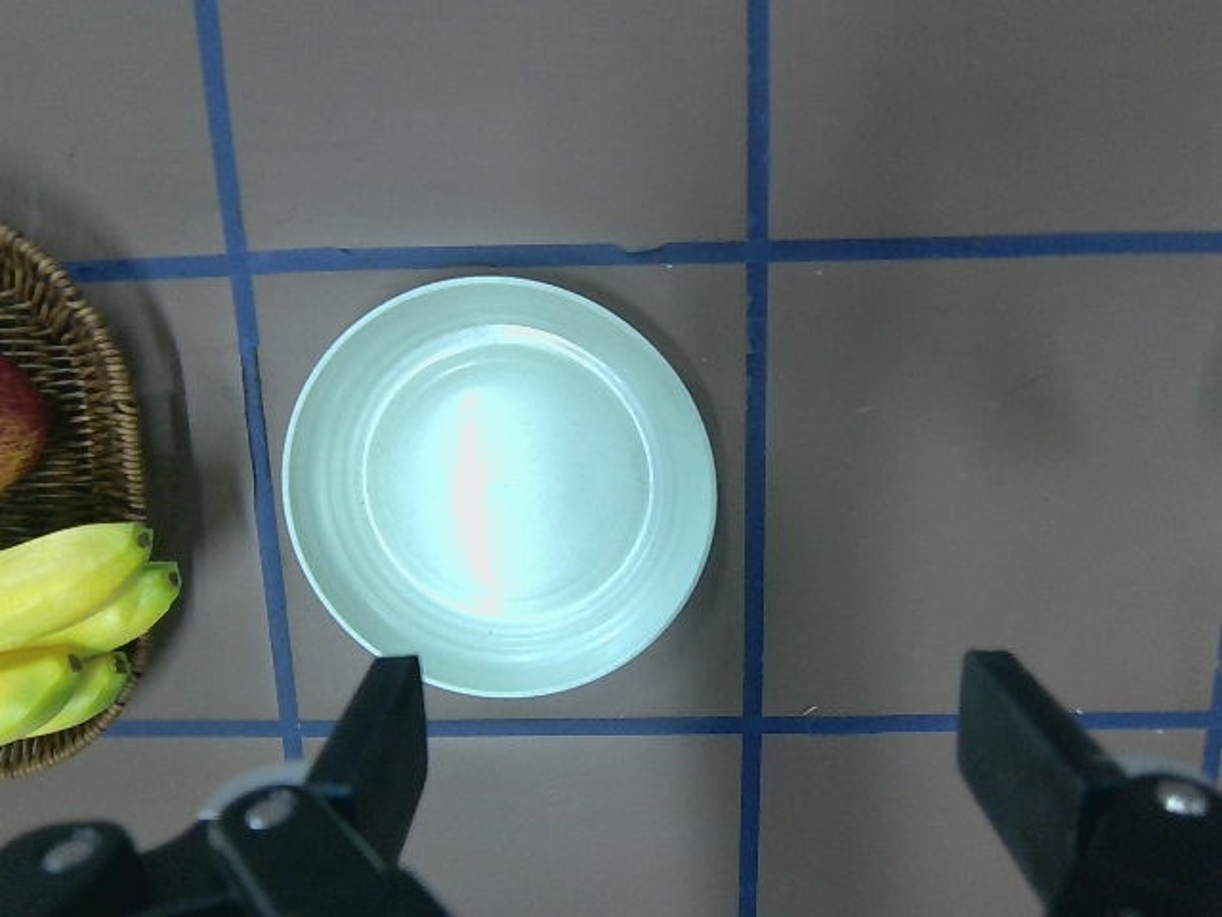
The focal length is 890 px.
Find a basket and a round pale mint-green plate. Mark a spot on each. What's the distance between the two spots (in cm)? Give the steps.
Basket: at (86, 478), depth: about 42.7 cm
Round pale mint-green plate: at (503, 478), depth: about 42.5 cm
Offset in the image plane: about 20.0 cm
Depth offset = 42.7 - 42.5 = 0.2 cm
Distance = sqrt(offset in the image plane^2 + depth offset^2) = sqrt(20.0^2 + 0.2^2) = 20.0 cm
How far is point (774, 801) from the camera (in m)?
0.47
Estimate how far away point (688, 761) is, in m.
0.47
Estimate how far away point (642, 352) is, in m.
0.40
